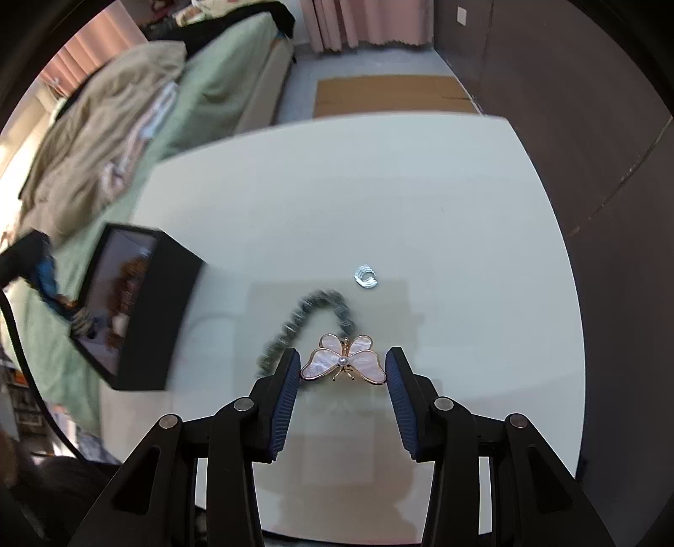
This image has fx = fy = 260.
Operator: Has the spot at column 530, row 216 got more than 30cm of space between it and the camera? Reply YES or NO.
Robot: NO
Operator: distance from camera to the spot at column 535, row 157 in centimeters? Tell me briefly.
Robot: Roughly 52.0cm from the viewpoint.
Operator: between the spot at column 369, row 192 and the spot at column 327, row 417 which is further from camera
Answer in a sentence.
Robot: It would be the spot at column 369, row 192.
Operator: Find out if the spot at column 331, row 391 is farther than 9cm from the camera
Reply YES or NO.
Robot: YES
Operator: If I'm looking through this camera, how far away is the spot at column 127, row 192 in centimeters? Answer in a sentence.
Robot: That's 26.6cm.
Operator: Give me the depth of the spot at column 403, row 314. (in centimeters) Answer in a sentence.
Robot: The depth is 15.9cm.
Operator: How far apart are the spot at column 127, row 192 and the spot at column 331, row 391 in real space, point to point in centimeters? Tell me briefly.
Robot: ~38.9cm
